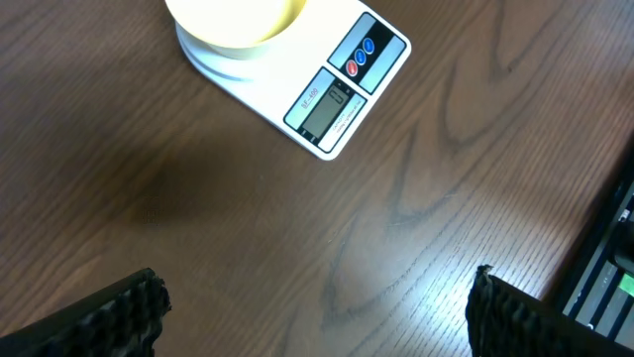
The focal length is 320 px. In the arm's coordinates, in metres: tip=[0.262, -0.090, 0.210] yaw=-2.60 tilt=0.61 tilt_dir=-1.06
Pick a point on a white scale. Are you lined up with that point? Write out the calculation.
White scale: at (313, 83)
Going straight down, the gripper lands at: (314, 248)
Gap right in the image ≈ -0.002 m
Gap up in the image ≈ 0.155 m
Image right, in the arm's axes = (cos(yaw), sin(yaw)) = (cos(-2.60), sin(-2.60)) = (-0.857, -0.516)
Image up, in the arm's axes = (-sin(yaw), cos(yaw)) = (0.516, -0.857)
Move = gap right × image right + gap up × image up = -0.002 × (-0.857, -0.516) + 0.155 × (0.516, -0.857) = (0.082, -0.132) m
New position = tip + move = (0.262, -0.090) + (0.082, -0.132) = (0.344, -0.222) m
Length of the move = √(0.082² + (-0.132)²) = 0.155 m
Lined up (within 0.02 m)? 0.155 ≥ 0.02, so no
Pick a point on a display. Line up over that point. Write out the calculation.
Display: at (333, 102)
Going straight down, the gripper lands at: (314, 248)
Gap right in the image ≈ 0.017 m
Gap up in the image ≈ 0.138 m
Image right, in the arm's axes = (cos(yaw), sin(yaw)) = (cos(-2.60), sin(-2.60)) = (-0.857, -0.516)
Image up, in the arm's axes = (-sin(yaw), cos(yaw)) = (0.516, -0.857)
Move = gap right × image right + gap up × image up = 0.017 × (-0.857, -0.516) + 0.138 × (0.516, -0.857) = (0.057, -0.127) m
New position = tip + move = (0.262, -0.090) + (0.057, -0.127) = (0.319, -0.217) m
Length of the move = √(0.057² + (-0.127)²) = 0.139 m
Lined up before moving (within 0.02 m)? 0.139 ≥ 0.02, so no
